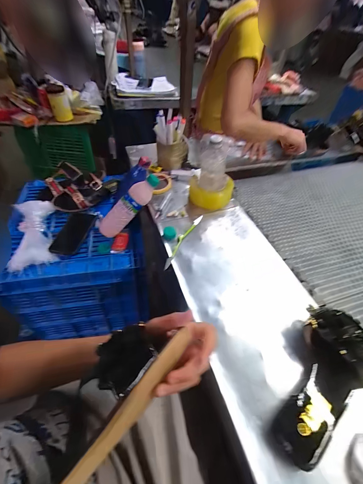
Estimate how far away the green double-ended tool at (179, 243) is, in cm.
55.7
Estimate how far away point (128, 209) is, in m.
0.61
